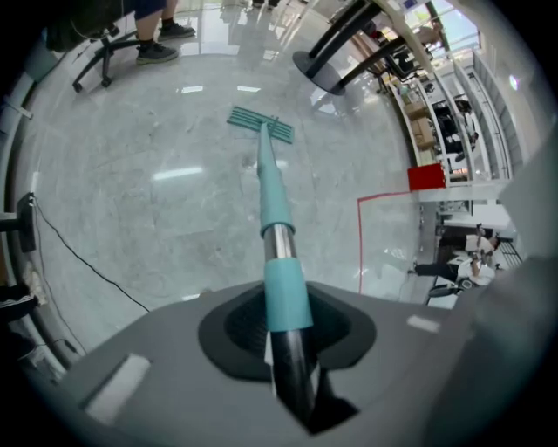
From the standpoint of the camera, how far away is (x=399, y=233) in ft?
4.08

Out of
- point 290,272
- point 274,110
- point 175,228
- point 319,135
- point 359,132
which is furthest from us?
point 359,132

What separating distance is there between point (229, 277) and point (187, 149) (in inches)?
22.80

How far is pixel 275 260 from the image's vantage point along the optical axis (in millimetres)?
97

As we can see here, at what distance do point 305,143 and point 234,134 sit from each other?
383 mm

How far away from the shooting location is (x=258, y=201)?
1.889ft

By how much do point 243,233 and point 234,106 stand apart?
0.62 meters

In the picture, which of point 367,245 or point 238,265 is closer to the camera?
point 238,265

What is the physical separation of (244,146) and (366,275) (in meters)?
1.30

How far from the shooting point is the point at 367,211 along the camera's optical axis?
3.007 feet

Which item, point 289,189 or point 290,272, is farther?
point 289,189

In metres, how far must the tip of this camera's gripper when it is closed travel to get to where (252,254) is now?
0.49

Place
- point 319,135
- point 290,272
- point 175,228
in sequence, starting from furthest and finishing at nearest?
point 319,135
point 175,228
point 290,272

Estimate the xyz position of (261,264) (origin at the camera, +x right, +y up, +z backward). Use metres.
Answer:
(-0.086, -0.209, -0.594)

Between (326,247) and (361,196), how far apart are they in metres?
0.49

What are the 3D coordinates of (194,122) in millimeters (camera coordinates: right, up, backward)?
(-372, 432, -439)

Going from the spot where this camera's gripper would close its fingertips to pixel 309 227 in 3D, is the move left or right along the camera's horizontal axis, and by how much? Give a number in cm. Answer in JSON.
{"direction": "right", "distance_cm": 15.6}

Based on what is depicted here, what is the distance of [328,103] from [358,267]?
126.8cm

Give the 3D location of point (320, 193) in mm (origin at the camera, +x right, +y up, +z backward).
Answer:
(231, 153, -713)

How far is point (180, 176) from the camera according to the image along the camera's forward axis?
17.43 inches

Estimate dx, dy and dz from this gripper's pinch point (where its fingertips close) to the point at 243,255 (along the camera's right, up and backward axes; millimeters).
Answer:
(-166, -102, -450)

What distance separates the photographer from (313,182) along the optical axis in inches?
27.19

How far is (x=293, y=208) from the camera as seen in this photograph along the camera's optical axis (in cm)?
64.7

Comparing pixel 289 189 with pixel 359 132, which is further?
pixel 359 132

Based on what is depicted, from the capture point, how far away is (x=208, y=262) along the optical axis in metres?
0.50

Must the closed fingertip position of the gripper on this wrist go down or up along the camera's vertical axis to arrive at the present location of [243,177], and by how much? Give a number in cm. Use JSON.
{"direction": "up", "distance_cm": 24.0}

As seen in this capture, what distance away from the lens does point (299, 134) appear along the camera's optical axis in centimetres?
64.6
